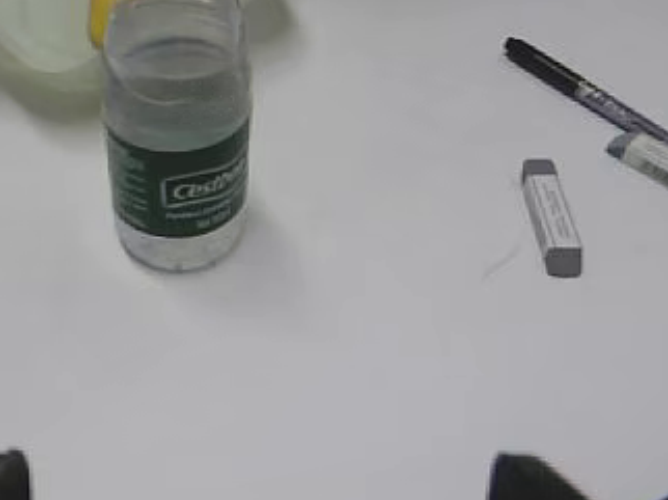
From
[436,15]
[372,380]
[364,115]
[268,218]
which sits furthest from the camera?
[436,15]

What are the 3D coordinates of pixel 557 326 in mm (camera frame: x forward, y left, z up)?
(452, -95, -33)

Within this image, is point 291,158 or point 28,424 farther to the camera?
point 291,158

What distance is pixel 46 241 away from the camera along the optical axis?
450mm

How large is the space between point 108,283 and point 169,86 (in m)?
0.108

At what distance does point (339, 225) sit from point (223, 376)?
10.1cm

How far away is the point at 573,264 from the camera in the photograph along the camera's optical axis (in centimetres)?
47.2

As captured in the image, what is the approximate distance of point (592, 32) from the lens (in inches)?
23.39

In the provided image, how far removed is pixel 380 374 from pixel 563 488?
31.5 cm

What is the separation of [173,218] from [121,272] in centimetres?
4.5

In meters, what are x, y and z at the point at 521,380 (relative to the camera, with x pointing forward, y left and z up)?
(0.431, -0.077, -0.054)

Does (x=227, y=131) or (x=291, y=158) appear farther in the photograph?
(x=291, y=158)

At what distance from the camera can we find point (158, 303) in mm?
434

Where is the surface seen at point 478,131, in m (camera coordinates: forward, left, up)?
(0.530, -0.073, 0.060)

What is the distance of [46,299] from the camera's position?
0.429 m

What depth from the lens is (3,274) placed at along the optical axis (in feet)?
1.429

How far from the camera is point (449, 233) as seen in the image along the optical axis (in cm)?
48.0

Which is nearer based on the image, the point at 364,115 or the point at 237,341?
the point at 237,341

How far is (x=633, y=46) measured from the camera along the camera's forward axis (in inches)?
23.13

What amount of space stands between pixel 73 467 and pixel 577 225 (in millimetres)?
258

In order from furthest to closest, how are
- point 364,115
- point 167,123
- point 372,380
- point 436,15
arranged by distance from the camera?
point 436,15 → point 364,115 → point 372,380 → point 167,123

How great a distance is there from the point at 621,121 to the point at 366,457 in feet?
0.807

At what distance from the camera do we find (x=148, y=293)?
43.8cm
